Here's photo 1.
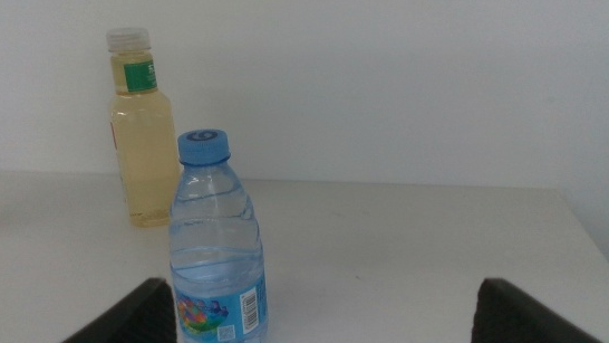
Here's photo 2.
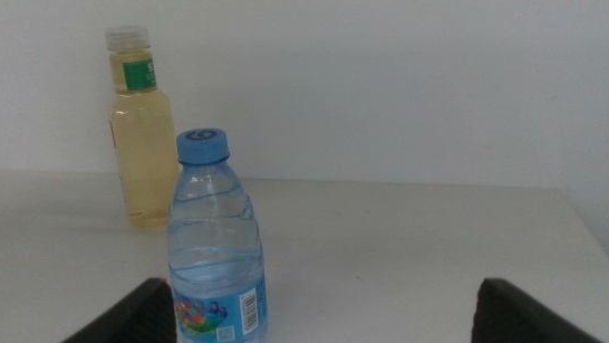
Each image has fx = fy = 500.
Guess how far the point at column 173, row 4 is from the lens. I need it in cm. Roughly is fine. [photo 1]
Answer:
Roughly 60 centimeters
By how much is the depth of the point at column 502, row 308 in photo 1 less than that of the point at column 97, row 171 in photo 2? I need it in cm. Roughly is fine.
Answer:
61 centimeters
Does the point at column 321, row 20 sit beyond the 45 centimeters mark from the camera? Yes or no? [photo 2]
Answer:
Yes
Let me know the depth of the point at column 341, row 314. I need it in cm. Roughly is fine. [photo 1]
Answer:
Roughly 41 centimeters
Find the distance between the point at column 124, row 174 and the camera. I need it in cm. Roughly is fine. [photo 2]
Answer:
Roughly 53 centimeters
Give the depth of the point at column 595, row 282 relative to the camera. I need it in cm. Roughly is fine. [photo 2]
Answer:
Roughly 44 centimeters
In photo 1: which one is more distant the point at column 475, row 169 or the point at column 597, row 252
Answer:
The point at column 475, row 169
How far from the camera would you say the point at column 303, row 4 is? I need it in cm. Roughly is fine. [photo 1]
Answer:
Roughly 58 centimeters
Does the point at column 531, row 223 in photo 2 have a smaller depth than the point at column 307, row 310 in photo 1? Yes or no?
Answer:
No
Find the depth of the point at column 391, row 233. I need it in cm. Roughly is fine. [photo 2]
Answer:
Roughly 53 centimeters
